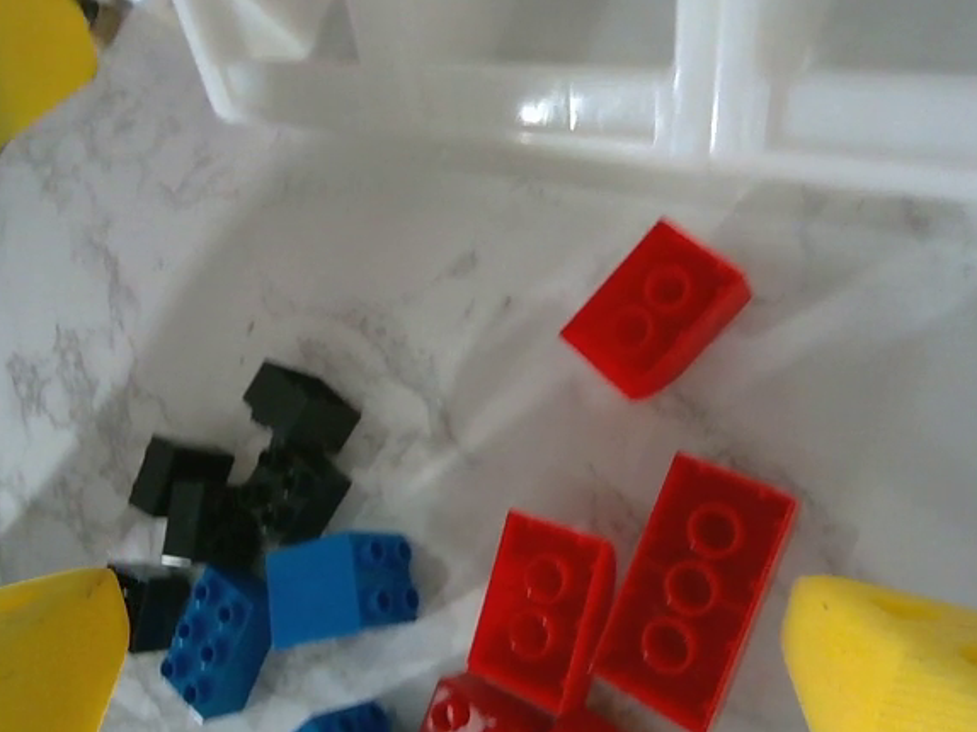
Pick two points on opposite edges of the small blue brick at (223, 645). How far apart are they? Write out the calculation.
Physical size ≈ 3.6 cm
Edge pixels: (178, 628), (262, 660)
Size in pixels = sqrt((262 - 178)^2 + (660 - 628)^2) = 90 px
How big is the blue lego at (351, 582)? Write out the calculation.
Physical size ≈ 4.9 cm
Edge pixels: (269, 599), (409, 571)
Size in pixels = sqrt((409 - 269)^2 + (599 - 571)^2) = 143 px
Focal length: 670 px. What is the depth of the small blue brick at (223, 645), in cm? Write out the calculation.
Distance from the camera = focal length * physical size / size in pixels = 670 * 3.6 / 90 = 26.8 cm
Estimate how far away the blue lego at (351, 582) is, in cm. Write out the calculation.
Distance from the camera = focal length * physical size / size in pixels = 670 * 4.9 / 143 = 23.0 cm
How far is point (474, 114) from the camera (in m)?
0.232
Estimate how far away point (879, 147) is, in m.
0.164
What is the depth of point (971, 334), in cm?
17.3
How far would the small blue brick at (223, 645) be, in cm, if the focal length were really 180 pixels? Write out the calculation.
Distance from the camera = focal length * physical size / size in pixels = 180 * 3.6 / 90 = 7.2 cm
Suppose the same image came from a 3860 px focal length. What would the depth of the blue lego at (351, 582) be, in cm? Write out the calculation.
Distance from the camera = focal length * physical size / size in pixels = 3860 * 4.9 / 143 = 132.3 cm
